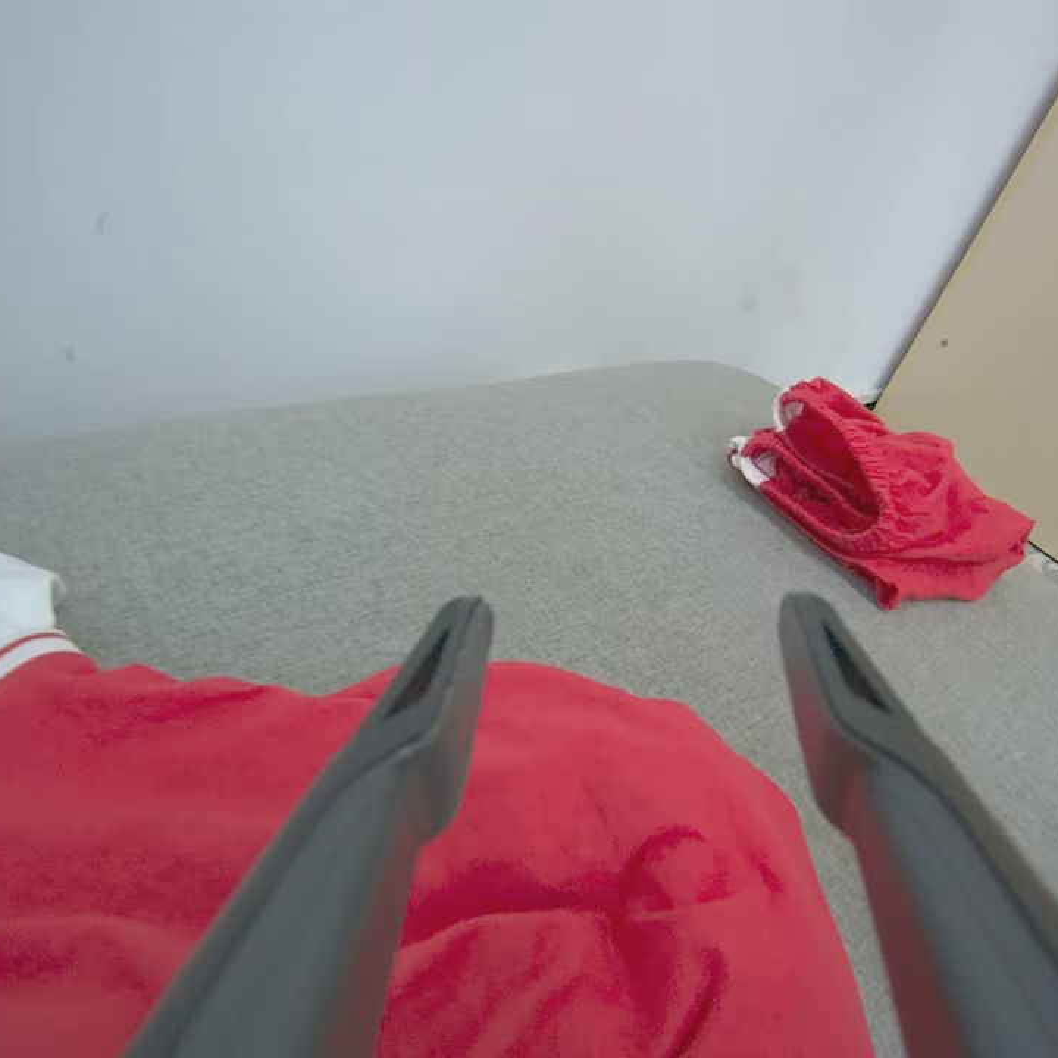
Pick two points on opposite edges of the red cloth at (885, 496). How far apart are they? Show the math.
Real size ≈ 15.3 cm
Endpoints: (779, 398), (986, 590)
Size in pixels = √((986 − 779)² + (590 − 398)²) = 282 px
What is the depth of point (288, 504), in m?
0.295
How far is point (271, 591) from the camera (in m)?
0.252
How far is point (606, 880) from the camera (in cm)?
15.6
